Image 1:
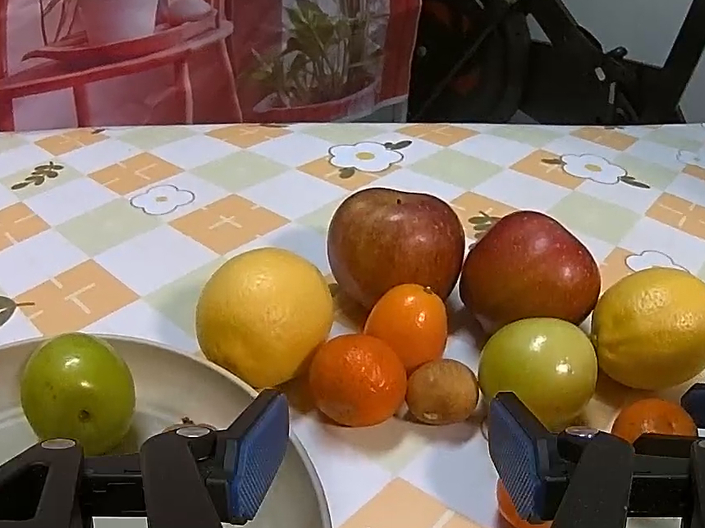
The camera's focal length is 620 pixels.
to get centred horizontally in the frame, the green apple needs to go left.
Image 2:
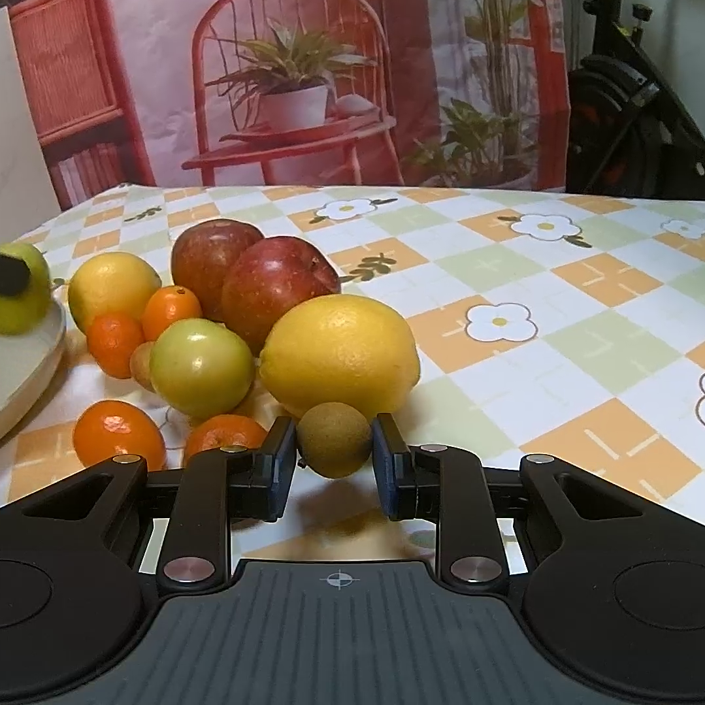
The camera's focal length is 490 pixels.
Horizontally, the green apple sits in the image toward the left.
